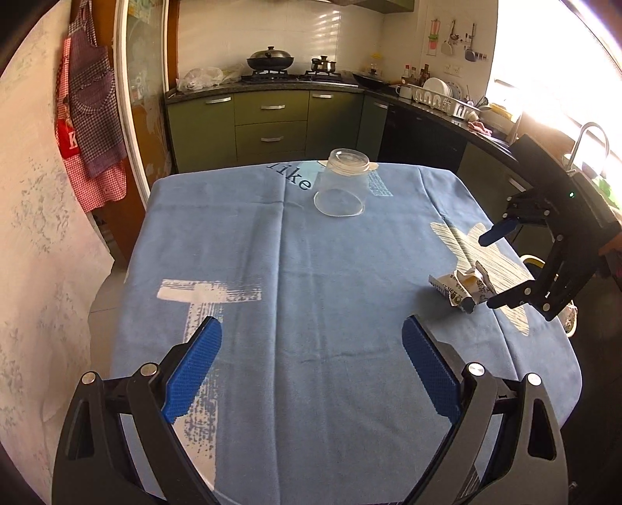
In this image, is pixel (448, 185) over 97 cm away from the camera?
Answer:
no
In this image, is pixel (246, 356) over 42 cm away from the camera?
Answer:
no
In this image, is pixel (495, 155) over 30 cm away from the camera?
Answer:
yes
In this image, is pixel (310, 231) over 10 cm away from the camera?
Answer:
yes
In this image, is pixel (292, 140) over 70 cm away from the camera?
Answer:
yes
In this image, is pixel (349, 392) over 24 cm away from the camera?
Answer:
no
